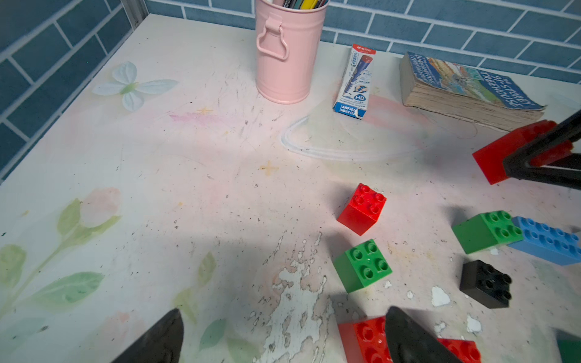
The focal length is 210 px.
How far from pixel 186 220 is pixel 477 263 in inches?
12.41

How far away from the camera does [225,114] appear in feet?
1.046

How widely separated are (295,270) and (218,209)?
4.30 inches

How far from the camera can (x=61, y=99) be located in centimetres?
34.1

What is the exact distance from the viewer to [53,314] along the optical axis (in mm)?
168

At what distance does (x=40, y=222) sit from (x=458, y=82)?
0.615m

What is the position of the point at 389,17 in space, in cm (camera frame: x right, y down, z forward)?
(20.7, -32.0, 45.9)

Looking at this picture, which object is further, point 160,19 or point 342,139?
point 160,19

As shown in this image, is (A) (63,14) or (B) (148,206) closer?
(B) (148,206)

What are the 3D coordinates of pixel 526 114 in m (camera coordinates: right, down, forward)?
(0.369, -0.097, 0.341)

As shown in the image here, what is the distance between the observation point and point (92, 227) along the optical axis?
0.211m

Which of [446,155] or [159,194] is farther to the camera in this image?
[446,155]

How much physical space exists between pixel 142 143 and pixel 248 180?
15.5 cm

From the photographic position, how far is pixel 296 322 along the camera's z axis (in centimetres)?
18.7

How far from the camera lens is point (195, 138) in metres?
0.288

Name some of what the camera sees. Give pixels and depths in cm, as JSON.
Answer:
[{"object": "black brick", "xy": [486, 283], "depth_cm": 20.8}, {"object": "pink pen cup", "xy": [288, 54], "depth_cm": 28.1}]

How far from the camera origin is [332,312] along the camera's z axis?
0.195 meters

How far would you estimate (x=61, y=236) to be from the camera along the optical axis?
0.664ft
